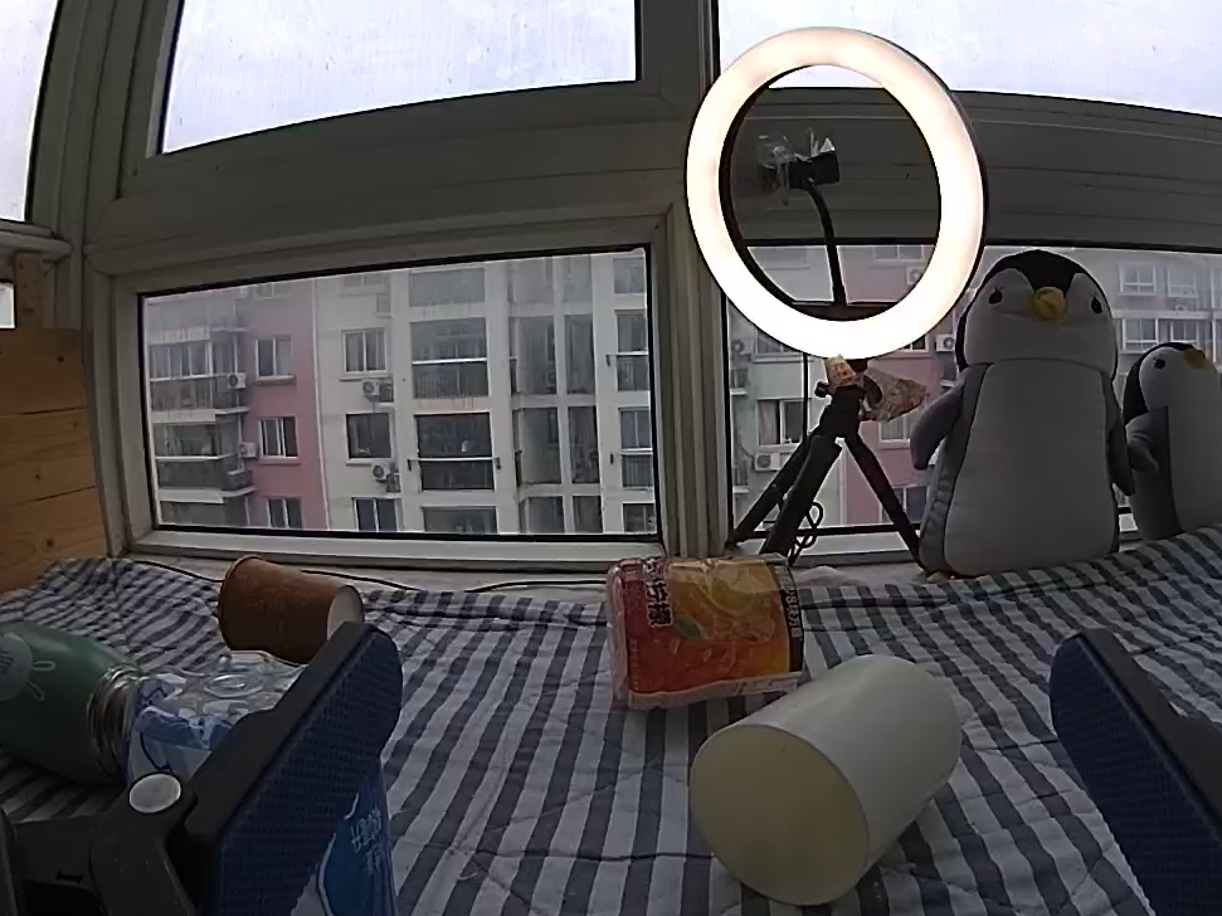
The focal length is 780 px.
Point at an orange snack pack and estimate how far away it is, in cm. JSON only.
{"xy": [707, 628], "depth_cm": 38.5}
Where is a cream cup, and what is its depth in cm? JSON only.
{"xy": [827, 773], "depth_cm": 22.6}
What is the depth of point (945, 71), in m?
0.727
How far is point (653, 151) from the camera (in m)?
0.672
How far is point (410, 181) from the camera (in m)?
0.678
